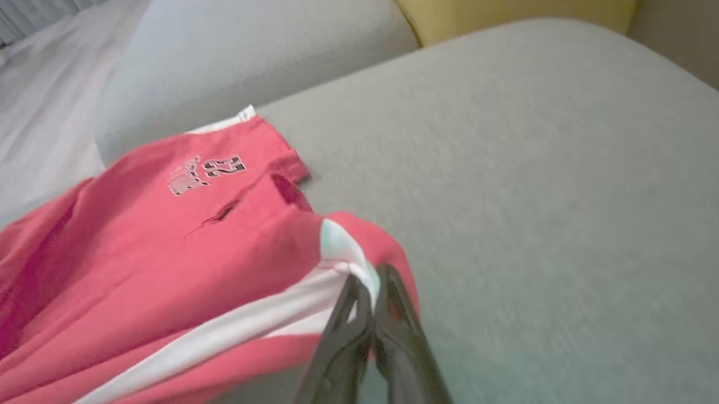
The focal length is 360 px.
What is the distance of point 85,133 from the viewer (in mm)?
1455

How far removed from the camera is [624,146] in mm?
245

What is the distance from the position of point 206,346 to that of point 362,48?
51.9cm

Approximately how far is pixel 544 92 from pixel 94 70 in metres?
2.334

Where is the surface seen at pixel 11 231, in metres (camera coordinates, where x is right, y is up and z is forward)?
(-0.256, -0.021, 0.258)

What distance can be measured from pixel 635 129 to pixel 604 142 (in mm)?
28

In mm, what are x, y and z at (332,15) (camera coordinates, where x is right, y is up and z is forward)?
(-42, 293, 603)

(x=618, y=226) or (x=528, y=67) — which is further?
(x=528, y=67)

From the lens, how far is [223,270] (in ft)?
0.598

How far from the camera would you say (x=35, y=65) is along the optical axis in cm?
241.5

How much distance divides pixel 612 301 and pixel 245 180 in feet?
0.832

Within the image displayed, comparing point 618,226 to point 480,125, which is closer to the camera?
point 618,226

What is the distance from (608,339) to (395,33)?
1.774 ft

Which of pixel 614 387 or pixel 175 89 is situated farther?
pixel 175 89

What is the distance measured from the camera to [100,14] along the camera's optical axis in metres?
2.799

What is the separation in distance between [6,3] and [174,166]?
4.127m

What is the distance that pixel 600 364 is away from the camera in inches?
6.28

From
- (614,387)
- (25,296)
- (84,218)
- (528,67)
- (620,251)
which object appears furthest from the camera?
(528,67)

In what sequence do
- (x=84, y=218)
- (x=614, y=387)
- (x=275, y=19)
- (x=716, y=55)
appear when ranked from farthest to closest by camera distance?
(x=275, y=19), (x=716, y=55), (x=84, y=218), (x=614, y=387)

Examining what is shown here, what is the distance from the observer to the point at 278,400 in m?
0.183

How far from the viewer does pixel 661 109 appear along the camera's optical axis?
0.266 meters

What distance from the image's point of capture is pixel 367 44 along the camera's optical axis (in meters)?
0.574

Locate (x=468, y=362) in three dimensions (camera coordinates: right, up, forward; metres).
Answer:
(0.057, -0.083, 0.173)
